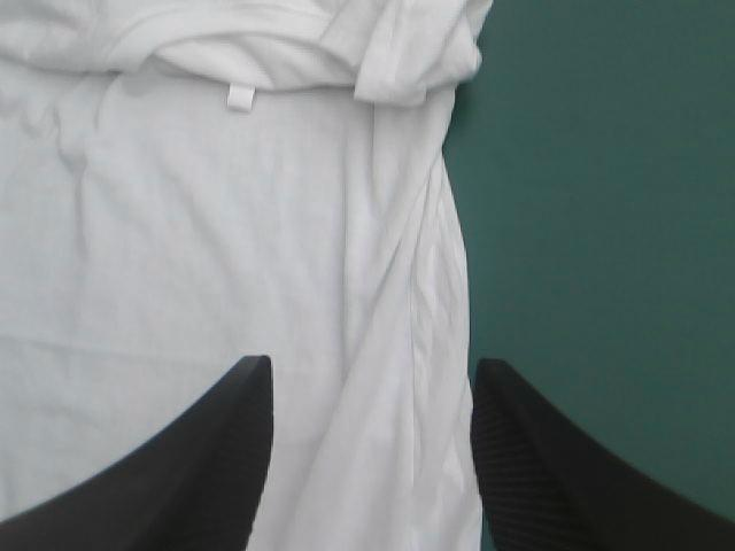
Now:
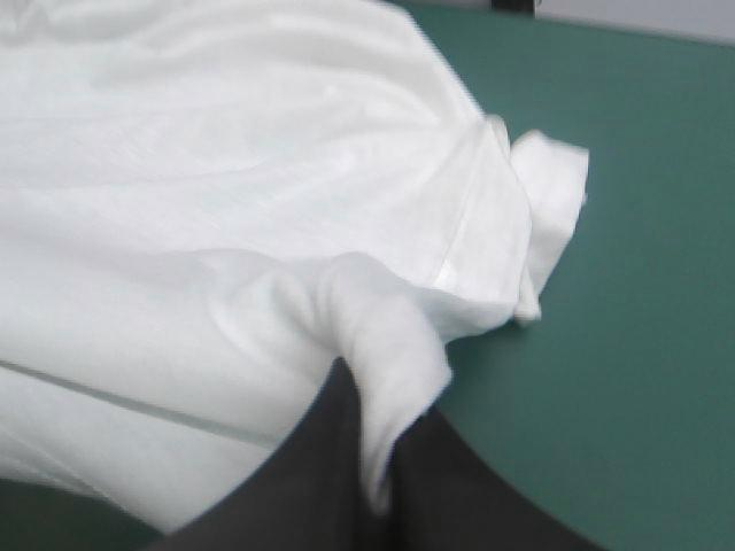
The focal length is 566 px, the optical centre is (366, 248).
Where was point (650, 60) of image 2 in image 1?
out of view
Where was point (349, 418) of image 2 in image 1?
on the gripper
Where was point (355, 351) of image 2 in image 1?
moved
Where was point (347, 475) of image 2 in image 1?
on the gripper
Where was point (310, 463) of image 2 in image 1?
on the gripper
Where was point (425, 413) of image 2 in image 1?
on the gripper
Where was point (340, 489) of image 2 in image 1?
on the gripper
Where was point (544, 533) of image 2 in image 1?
on the gripper
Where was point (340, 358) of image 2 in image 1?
moved
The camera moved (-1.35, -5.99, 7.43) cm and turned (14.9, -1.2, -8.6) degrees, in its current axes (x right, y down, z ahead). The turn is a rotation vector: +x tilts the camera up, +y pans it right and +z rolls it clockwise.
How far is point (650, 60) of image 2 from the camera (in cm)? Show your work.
In image 1: out of view, so can't triangulate
Estimated depth ≈ 36.0 cm
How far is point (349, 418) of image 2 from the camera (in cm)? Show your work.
In image 1: it moves with the camera, so can't triangulate
Estimated depth ≈ 9.2 cm
